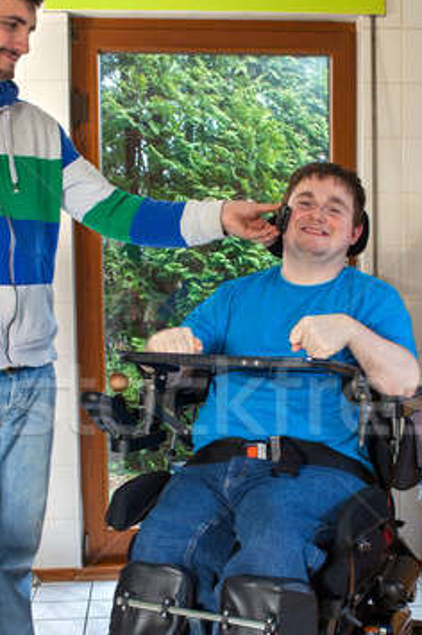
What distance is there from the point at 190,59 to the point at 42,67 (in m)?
0.53

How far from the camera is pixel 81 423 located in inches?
143

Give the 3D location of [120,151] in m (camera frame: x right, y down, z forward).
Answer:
(-0.33, -0.60, 3.67)

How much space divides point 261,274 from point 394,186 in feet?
4.91

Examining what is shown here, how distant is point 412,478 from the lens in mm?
1988

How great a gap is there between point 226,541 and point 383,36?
2.32m

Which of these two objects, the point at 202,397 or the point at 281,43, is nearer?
the point at 202,397

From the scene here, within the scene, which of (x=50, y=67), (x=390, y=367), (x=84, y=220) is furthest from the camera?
(x=50, y=67)

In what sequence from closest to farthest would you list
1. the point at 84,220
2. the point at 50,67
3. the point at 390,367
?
the point at 390,367
the point at 84,220
the point at 50,67

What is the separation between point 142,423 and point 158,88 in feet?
6.37

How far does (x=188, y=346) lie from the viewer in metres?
2.05

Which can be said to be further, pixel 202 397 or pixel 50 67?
pixel 50 67

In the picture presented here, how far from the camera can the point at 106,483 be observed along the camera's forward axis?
3.70 m

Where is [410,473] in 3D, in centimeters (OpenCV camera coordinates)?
(41, 32, 199)

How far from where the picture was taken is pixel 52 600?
133 inches

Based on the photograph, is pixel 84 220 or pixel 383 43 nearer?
pixel 84 220

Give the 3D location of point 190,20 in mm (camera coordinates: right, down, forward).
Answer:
(-71, -1060, 3663)

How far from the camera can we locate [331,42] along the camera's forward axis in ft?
12.1

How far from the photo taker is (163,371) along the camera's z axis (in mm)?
2079

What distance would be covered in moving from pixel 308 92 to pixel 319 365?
216cm

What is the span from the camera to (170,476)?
6.96 ft

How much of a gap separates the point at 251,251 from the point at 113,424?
165 centimetres

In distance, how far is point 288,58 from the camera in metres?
3.71
